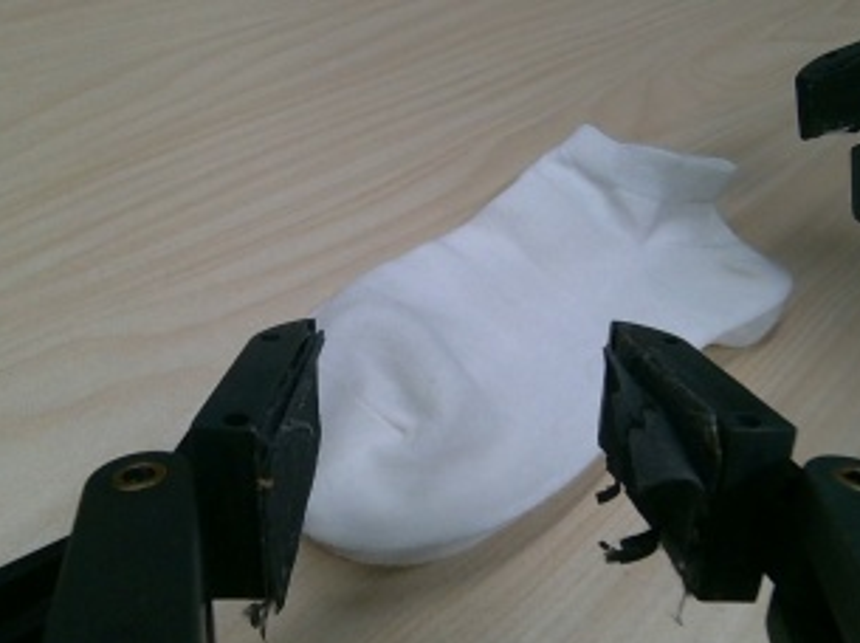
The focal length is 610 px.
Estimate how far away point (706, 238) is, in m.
0.215
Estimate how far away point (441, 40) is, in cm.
28.4
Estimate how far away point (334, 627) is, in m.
0.133
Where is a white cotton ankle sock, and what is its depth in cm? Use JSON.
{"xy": [466, 328], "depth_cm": 17.5}
